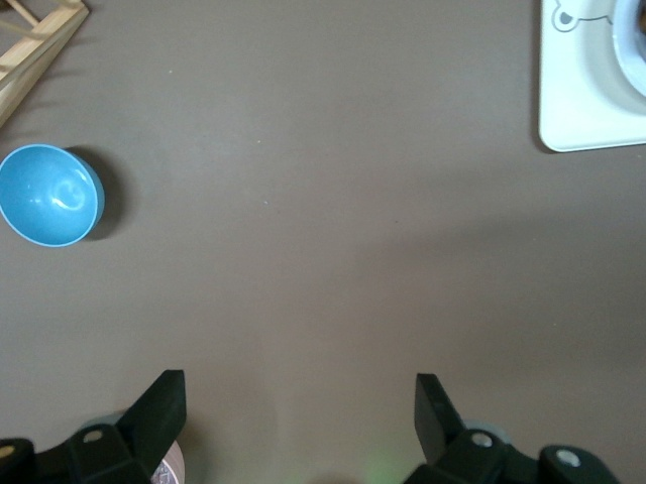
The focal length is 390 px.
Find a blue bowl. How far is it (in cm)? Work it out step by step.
Location: (47, 195)
Opposite edges: (52, 146), (52, 246)
Span in the image = 246 - 146 = 100 px
Actual span ~ 13.6 cm
Distance = focal length * actual span / span in the image = 390 * 13.6 / 100 = 53.0 cm
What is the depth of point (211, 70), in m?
0.526
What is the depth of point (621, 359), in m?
0.616
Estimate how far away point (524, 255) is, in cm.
58.0
